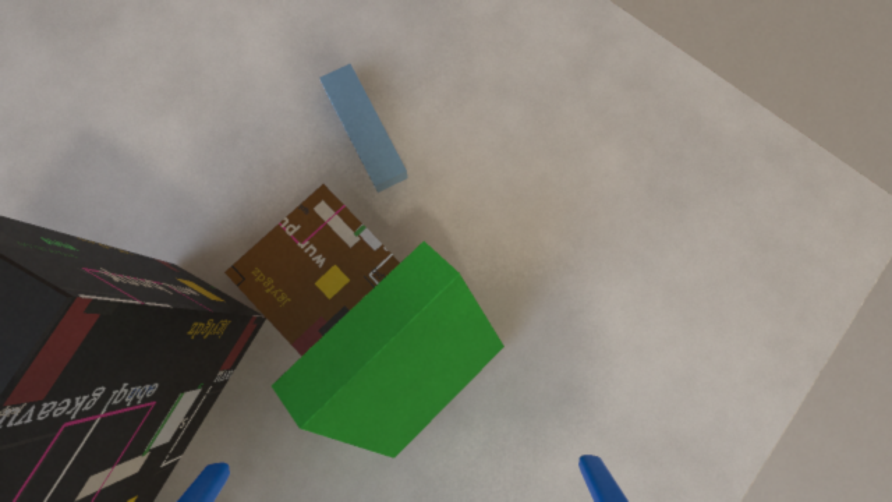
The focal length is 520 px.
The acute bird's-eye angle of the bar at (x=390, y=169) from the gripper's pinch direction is 64°.
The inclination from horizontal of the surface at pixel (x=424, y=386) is 64°.
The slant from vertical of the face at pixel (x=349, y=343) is 64°.
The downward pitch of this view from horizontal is 81°.
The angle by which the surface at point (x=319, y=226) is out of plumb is 90°.
